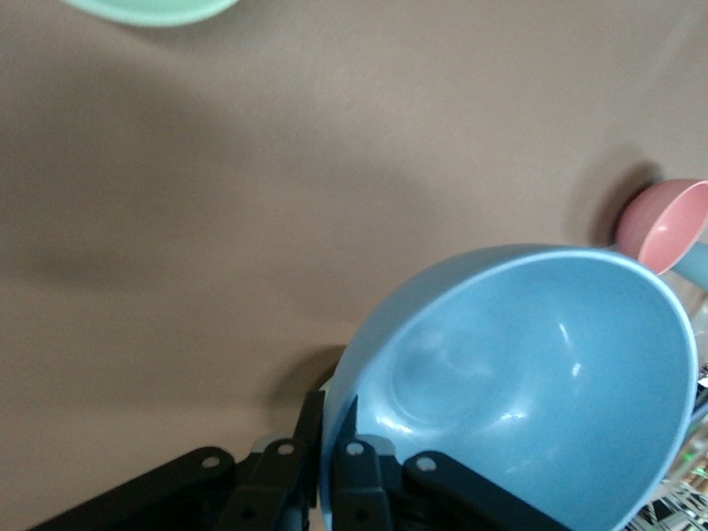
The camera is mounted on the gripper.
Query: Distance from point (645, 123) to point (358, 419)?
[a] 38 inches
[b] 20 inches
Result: b
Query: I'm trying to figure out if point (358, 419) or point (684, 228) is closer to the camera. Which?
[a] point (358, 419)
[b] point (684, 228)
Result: a
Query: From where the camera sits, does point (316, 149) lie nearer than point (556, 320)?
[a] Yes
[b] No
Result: b
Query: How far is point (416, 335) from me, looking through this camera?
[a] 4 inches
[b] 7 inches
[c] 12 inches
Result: b
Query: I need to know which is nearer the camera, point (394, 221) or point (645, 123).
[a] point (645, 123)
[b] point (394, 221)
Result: b
